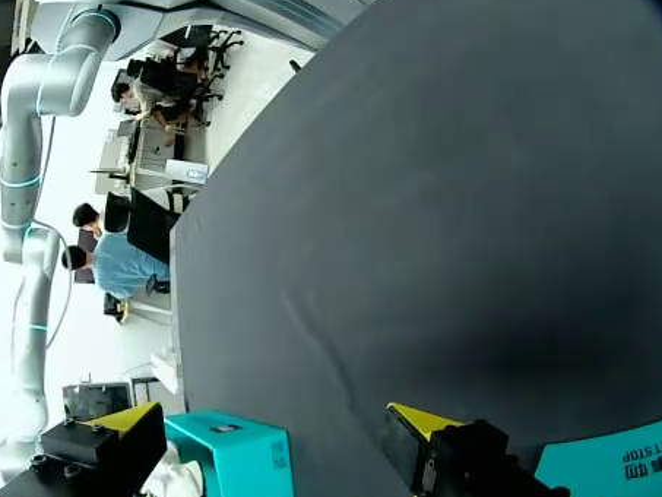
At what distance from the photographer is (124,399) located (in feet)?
6.46

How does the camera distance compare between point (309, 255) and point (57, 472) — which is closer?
point (57, 472)

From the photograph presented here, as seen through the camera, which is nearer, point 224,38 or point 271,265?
point 271,265

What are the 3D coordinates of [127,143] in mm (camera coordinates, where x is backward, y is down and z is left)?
(-2878, -1317, 2258)

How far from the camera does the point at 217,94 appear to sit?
3.00m

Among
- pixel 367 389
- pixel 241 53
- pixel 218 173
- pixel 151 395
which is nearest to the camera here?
pixel 367 389

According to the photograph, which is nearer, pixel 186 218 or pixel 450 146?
pixel 450 146

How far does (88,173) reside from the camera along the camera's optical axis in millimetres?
2673

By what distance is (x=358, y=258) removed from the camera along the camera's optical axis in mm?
407

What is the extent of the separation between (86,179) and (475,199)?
12.394 feet

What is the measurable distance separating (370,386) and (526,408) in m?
0.20

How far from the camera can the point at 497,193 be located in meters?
0.28

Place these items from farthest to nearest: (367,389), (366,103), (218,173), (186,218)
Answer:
(186,218), (218,173), (366,103), (367,389)

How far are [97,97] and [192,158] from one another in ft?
6.12

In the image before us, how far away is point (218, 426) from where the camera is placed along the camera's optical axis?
502mm

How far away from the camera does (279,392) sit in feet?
1.61

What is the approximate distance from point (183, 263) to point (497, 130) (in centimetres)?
96.0

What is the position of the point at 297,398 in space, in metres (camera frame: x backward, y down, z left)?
(-0.456, 0.241, 0.049)

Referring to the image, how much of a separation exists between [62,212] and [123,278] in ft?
5.18

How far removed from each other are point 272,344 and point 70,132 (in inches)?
160.28

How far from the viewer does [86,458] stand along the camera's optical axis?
0.04 metres

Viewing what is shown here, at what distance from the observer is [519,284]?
255 millimetres

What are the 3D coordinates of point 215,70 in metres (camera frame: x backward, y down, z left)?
(-3.084, -2.189, 1.247)
